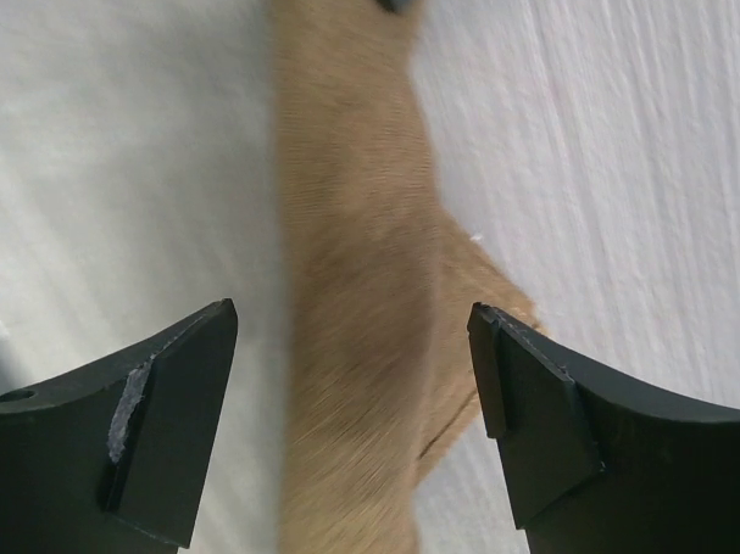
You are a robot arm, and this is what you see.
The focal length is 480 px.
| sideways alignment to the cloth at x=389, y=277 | 0.013 meters to the right. |
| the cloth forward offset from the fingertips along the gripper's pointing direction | 0.034 meters. |
